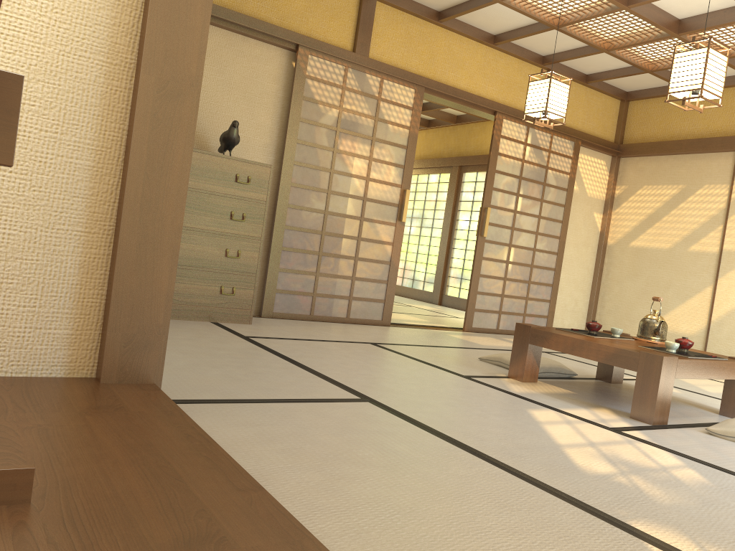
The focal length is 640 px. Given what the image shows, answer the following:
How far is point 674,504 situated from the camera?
2.01m

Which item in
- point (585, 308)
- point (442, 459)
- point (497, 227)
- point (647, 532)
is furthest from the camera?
point (585, 308)

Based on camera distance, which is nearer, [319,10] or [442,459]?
[442,459]

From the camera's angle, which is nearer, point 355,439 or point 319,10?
point 355,439

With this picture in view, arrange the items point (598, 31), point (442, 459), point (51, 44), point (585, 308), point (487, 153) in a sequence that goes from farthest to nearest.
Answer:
point (487, 153), point (585, 308), point (598, 31), point (442, 459), point (51, 44)

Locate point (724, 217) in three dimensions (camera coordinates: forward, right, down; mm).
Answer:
(6561, 3681, -596)

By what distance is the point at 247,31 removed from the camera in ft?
16.4

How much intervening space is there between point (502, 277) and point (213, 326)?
3.45 m

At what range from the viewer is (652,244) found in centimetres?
721

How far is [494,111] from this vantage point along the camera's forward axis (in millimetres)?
6469

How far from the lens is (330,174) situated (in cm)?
550

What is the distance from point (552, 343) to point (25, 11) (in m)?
3.05

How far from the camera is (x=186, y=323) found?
14.2 ft

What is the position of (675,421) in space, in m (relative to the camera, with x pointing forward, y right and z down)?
(3.36, 1.62, 0.77)

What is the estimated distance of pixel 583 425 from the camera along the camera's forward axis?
295 cm

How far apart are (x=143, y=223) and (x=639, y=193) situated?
6.71m

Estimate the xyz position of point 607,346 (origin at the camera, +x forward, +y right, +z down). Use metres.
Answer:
(3.43, 1.29, 0.38)

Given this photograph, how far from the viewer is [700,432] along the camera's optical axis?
10.4 feet

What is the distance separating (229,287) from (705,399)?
336 cm

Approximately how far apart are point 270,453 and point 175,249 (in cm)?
71

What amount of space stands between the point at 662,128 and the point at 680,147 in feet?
1.29

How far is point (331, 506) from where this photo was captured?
1.61 metres

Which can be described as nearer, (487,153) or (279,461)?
(279,461)
